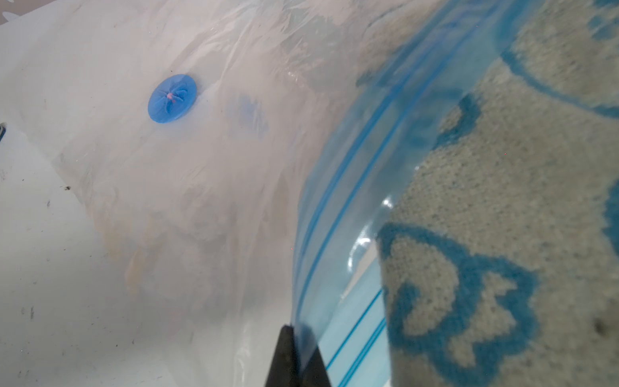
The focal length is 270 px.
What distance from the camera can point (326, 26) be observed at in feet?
0.864

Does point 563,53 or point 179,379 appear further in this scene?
point 179,379

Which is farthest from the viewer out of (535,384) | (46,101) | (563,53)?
(46,101)

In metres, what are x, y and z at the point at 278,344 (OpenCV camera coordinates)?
(-0.010, 0.044, 0.084)

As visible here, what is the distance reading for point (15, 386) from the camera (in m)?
0.218

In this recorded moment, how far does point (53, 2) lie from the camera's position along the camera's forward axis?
0.328 metres

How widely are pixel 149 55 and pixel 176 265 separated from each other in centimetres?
21.9

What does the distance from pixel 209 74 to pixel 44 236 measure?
220 mm

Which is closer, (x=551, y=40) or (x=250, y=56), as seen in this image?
(x=551, y=40)

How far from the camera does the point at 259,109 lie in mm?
251

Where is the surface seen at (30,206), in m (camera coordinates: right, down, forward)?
(-0.287, 0.013, 0.258)

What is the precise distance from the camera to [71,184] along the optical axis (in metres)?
0.258

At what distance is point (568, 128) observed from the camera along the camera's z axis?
84 mm

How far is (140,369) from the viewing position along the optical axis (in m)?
0.209

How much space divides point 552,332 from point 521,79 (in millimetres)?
74

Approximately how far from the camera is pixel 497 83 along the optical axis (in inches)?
3.81

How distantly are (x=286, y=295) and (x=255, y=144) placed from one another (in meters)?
0.125
